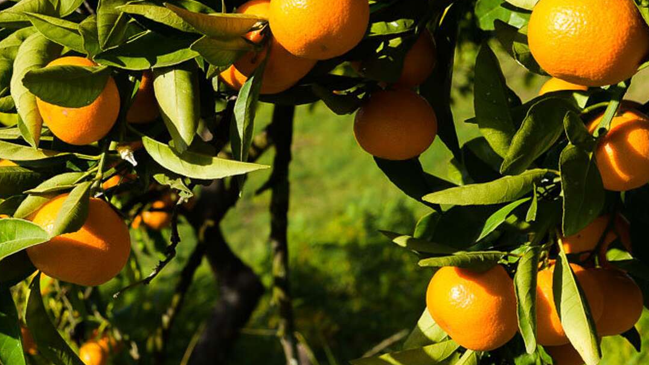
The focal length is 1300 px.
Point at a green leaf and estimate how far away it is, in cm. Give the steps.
Pixel: (196, 163)
Opposite edges: (146, 151), (266, 169)
Span in pixels = √((266 - 146)² + (169 - 151)²) = 121 px
Actual span ≈ 6.7 cm
Distance from the camera = focal length × actual span / span in pixels = 1300 × 6.7 / 121 = 72.0 cm
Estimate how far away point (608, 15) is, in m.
0.677
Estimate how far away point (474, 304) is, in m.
0.762
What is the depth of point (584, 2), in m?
0.679
